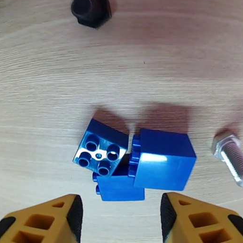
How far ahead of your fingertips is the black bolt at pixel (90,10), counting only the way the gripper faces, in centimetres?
4.8 cm
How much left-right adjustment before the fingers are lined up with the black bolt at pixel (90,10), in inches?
left 0.6 in
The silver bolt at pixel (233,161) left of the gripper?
no
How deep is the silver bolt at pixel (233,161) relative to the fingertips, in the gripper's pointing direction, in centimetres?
3.1 cm
